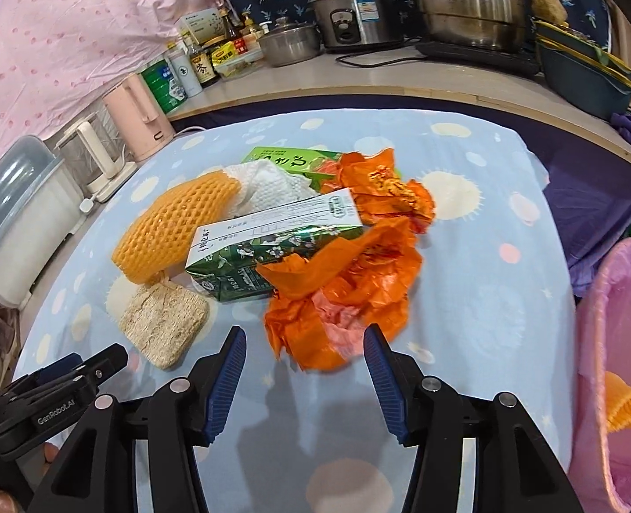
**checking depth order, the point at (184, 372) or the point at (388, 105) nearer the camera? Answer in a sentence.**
The nearer to the camera, of the point at (184, 372) and the point at (388, 105), is the point at (184, 372).

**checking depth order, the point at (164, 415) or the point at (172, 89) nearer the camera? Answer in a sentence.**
The nearer to the camera, of the point at (164, 415) and the point at (172, 89), is the point at (164, 415).

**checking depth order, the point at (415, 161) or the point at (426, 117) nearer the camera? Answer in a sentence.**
The nearer to the camera, of the point at (415, 161) and the point at (426, 117), is the point at (415, 161).

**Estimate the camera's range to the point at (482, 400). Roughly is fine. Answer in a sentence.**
The estimated depth of the point at (482, 400) from the camera is 7 centimetres.

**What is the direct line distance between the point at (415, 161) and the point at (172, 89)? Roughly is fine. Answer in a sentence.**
A straight line from the point at (415, 161) to the point at (172, 89) would be 82 centimetres long.

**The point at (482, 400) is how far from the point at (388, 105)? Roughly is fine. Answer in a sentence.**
The real-world distance between the point at (388, 105) and the point at (482, 400) is approximately 42 centimetres.

